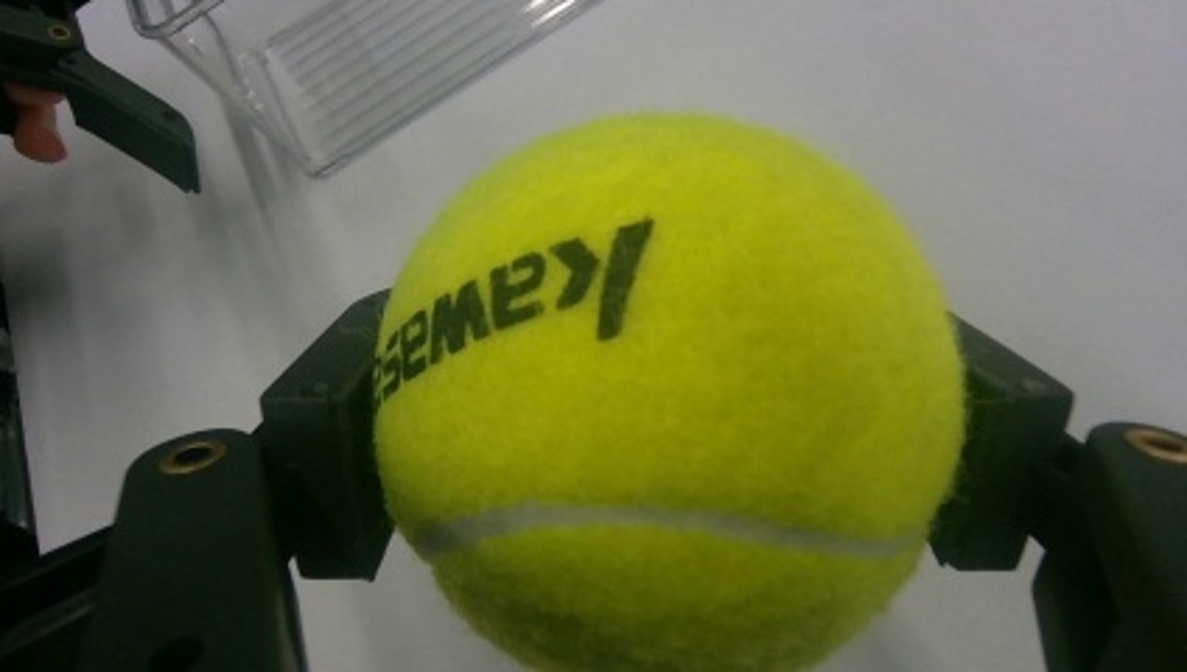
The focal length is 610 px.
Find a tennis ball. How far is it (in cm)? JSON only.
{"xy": [670, 413], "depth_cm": 4.9}
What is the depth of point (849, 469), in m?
0.05
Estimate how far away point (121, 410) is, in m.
0.22
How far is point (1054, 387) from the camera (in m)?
0.07
